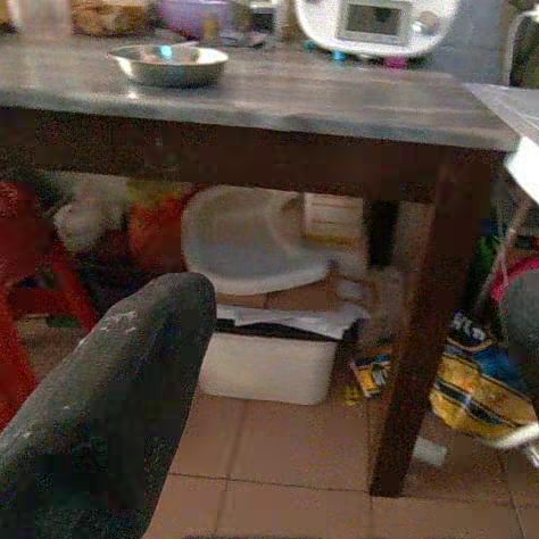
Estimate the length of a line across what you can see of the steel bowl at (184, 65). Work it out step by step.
Physical size ≈ 11.2 cm
Edges: (119, 65), (224, 65)
Size in pixels = 224 - 119 = 105 px
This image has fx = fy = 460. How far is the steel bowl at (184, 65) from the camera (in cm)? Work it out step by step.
Depth = focal length × physical size / size in pixels = 460 × 11.2 / 105 = 49.1 cm
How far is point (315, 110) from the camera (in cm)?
46.2
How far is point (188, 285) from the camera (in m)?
0.088
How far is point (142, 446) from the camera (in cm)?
6.7
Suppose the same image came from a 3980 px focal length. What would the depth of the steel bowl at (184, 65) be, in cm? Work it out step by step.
Depth = focal length × physical size / size in pixels = 3980 × 11.2 / 105 = 424.5 cm
